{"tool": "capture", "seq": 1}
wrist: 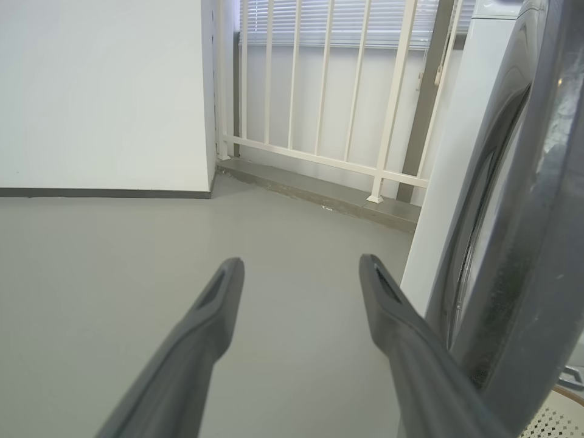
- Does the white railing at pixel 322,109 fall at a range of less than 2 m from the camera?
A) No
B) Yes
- B
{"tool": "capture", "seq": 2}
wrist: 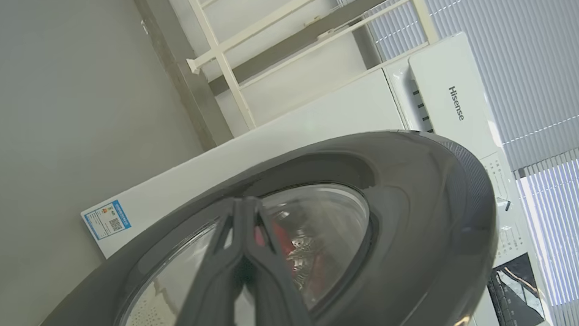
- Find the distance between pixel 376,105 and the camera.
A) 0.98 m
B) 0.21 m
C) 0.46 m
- C
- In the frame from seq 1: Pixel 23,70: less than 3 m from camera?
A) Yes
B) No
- A
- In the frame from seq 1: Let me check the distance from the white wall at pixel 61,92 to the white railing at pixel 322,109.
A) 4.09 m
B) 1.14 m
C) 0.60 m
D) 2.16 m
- B
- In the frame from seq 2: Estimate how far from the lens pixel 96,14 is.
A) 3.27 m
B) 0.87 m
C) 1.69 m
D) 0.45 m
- B
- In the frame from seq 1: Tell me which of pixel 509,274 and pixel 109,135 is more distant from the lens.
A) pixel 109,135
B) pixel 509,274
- A
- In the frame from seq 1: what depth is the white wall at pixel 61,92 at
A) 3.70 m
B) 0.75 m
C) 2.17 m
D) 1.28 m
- D
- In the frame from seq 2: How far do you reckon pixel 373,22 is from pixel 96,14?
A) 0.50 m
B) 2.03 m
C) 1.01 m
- C
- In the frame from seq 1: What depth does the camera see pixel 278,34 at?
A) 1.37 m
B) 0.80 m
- A
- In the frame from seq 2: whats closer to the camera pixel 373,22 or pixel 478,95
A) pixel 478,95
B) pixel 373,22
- A
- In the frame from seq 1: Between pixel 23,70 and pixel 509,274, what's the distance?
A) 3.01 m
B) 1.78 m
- B
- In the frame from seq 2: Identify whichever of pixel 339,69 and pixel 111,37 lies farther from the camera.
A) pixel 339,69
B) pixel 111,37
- A
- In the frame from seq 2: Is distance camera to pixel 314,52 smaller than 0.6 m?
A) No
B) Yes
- A
